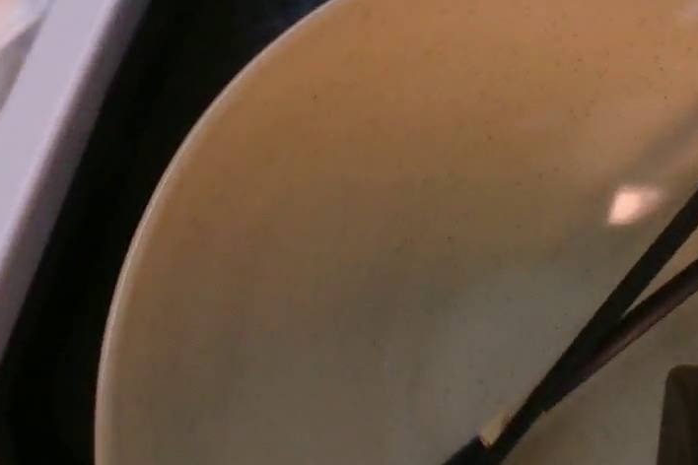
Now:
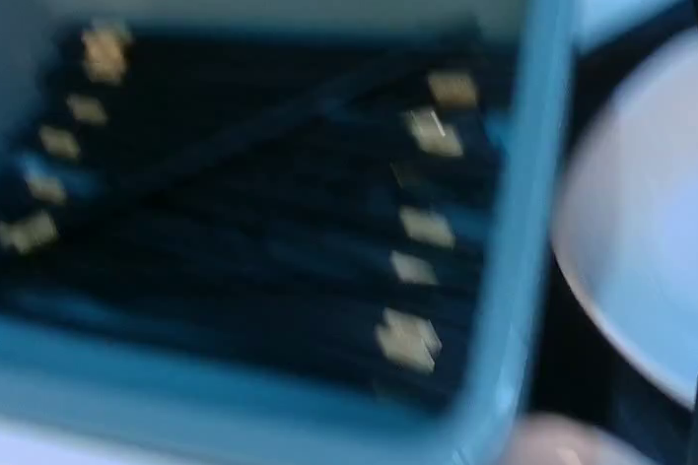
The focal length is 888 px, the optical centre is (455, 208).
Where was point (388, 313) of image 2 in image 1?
out of view
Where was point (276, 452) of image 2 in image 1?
out of view
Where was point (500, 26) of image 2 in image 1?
out of view
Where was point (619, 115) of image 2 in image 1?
out of view
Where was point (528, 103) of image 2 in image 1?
out of view
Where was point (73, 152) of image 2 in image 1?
out of view
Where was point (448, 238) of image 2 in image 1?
out of view
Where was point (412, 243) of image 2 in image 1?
out of view
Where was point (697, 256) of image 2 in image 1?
out of view
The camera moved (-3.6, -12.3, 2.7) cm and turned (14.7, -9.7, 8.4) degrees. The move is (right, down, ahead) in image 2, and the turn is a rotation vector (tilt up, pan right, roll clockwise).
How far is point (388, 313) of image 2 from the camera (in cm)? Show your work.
In image 1: out of view, so can't triangulate
Depth by eye ~ 34.2 cm
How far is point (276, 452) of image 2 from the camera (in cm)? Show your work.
In image 1: out of view, so can't triangulate
Depth by eye ~ 23.7 cm
